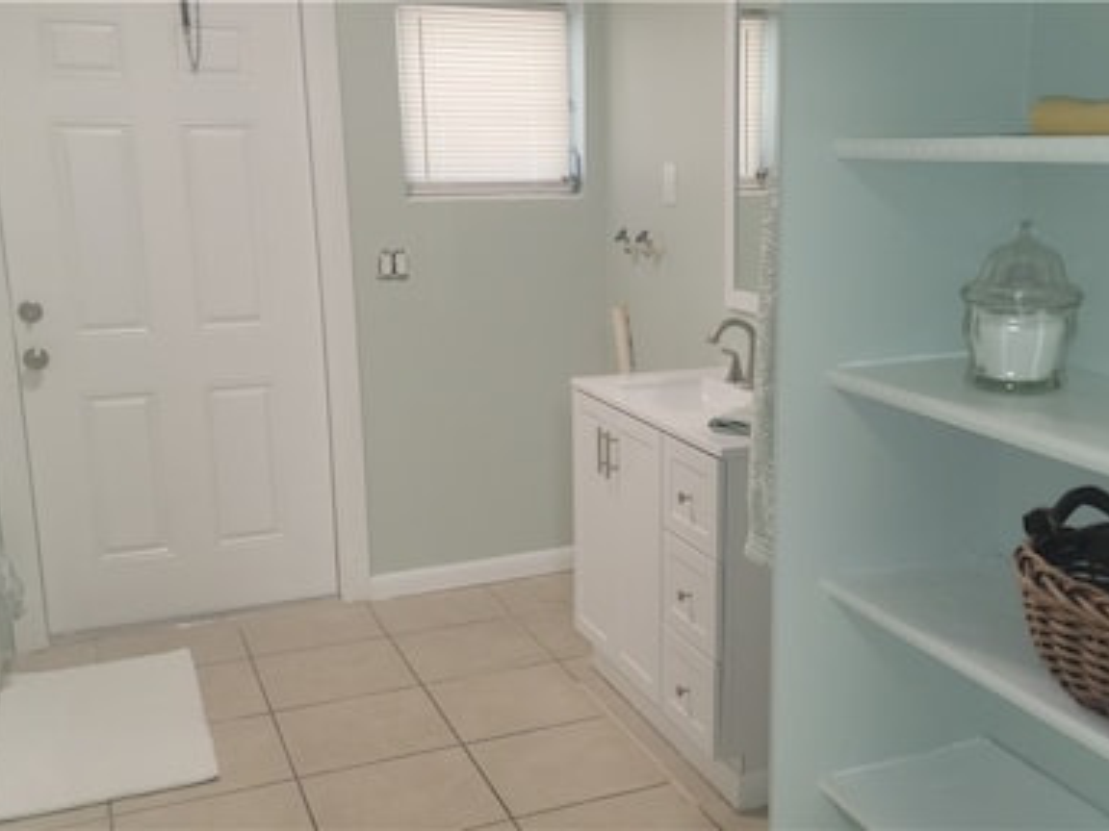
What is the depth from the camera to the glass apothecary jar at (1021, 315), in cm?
162.5
